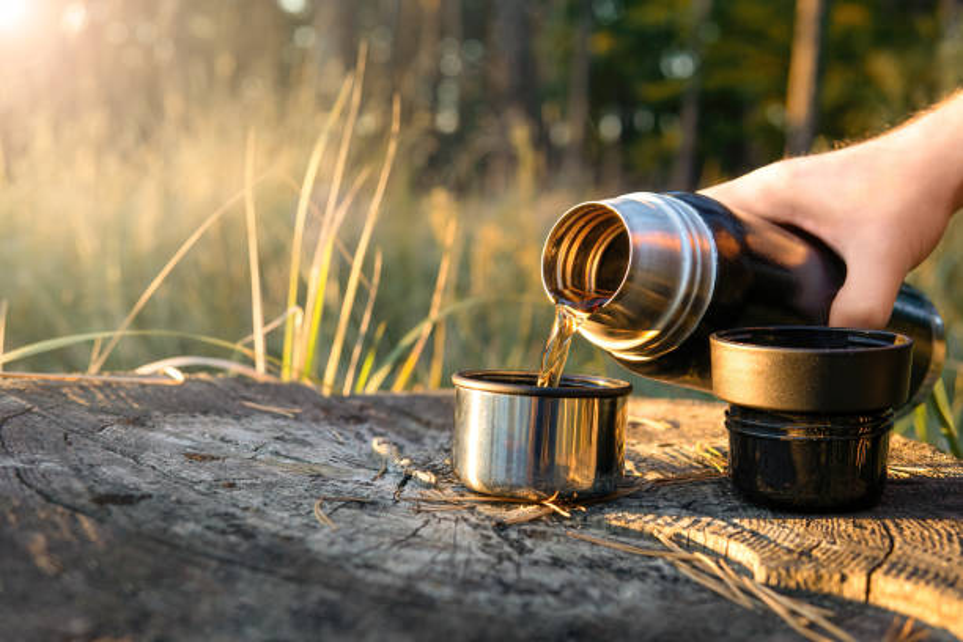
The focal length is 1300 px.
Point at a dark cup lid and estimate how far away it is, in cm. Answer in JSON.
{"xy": [811, 368], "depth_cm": 52.0}
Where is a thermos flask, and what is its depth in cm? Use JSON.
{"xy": [705, 284], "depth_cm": 58.5}
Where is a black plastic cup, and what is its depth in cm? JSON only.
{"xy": [809, 413], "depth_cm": 52.5}
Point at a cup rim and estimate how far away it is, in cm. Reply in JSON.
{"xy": [529, 387], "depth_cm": 54.1}
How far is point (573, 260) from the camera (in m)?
0.634
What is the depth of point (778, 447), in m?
0.537
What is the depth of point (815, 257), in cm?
61.6
